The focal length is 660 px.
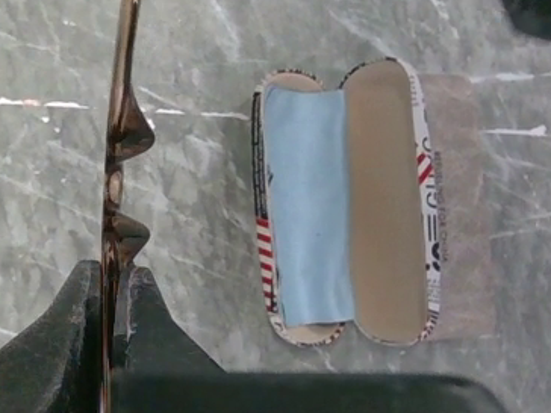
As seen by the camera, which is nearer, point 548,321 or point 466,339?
point 466,339

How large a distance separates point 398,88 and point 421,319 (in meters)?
0.125

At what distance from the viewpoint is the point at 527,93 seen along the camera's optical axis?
1.656 feet

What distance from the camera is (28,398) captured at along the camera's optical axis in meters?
0.072

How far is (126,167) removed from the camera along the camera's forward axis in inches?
14.68

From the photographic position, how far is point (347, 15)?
447 millimetres

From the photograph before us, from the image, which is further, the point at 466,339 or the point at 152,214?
the point at 466,339

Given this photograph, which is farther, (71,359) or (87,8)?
(87,8)

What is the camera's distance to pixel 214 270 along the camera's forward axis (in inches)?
15.39

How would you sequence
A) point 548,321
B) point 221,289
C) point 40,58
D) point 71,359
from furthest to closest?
1. point 548,321
2. point 221,289
3. point 40,58
4. point 71,359

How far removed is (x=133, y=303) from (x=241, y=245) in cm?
28.7

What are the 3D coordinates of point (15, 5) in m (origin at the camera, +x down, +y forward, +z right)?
(-0.115, 0.353, -0.147)

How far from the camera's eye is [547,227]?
50.0cm

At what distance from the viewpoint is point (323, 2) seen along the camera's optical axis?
44.0 cm

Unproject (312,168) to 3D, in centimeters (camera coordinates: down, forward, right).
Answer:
(-2.3, 40.5, 2.0)

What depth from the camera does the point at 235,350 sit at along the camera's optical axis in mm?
392

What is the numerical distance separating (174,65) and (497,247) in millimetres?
251

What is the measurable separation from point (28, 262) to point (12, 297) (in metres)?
0.021

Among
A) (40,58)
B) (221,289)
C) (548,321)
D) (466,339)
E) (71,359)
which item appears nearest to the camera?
(71,359)

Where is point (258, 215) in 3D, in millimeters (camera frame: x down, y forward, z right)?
(5, 381, -11)

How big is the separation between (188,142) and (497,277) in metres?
0.232

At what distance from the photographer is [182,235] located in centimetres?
38.4

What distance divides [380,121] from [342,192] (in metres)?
0.047
